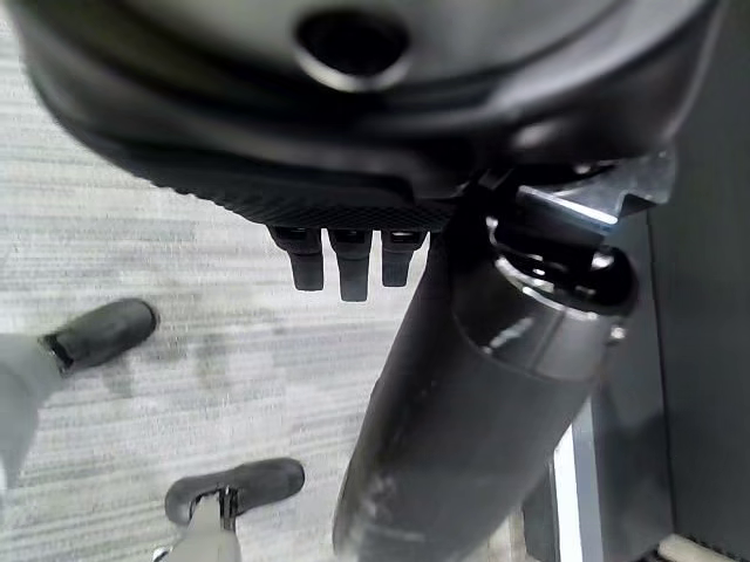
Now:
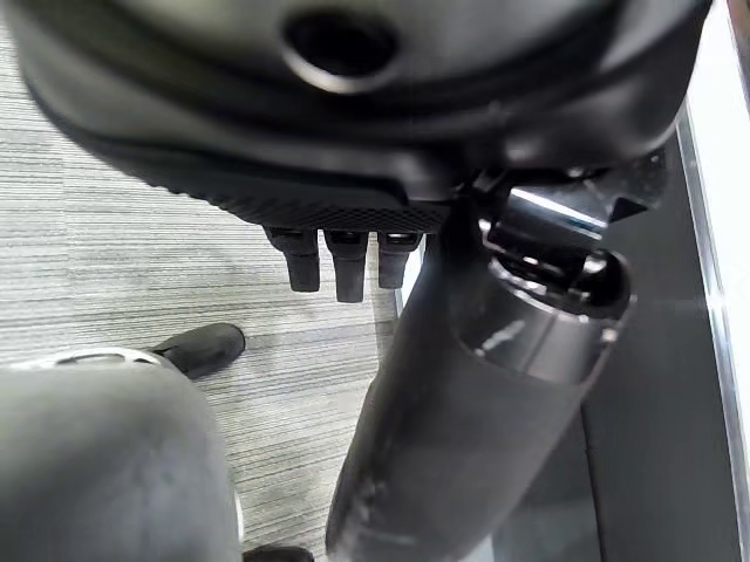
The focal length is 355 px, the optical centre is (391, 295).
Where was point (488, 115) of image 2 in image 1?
on the gripper
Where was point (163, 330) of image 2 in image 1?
hidden
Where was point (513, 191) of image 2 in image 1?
moved
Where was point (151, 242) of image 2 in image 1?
hidden
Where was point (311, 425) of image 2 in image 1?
hidden
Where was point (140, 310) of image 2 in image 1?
hidden
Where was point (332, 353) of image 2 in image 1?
hidden
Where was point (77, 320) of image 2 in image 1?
hidden
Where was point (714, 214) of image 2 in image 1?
out of view
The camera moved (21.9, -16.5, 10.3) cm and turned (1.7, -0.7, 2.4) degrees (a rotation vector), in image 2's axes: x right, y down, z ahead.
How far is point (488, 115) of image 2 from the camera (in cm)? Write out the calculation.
Match in image 1: it moves with the camera, so can't triangulate
Depth ≈ 4.5 cm
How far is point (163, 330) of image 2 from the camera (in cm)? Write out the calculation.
Match in image 1: hidden, so can't triangulate
Depth ≈ 53.1 cm
